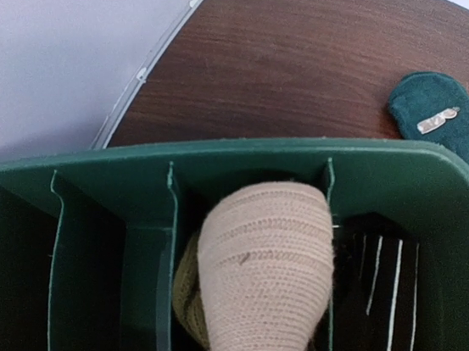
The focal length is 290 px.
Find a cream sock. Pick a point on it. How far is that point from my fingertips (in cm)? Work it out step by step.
Where the fingertips would meet: at (259, 344), depth: about 9.3 cm
Cream sock: at (265, 243), depth: about 8.1 cm
Forward = object depth - fingertip depth = 8.1 - 9.3 = -1.2 cm
Right of the fingertips: about 0.1 cm
Down from the fingertips: about -4.0 cm
Total distance = sqrt(forward^2 + right^2 + down^2) = sqrt((-1.2)^2 + 0.1^2 + (-4.0)^2) = 4.2 cm
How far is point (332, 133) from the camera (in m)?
0.194
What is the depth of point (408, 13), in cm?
24.3
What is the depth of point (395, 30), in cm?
23.2
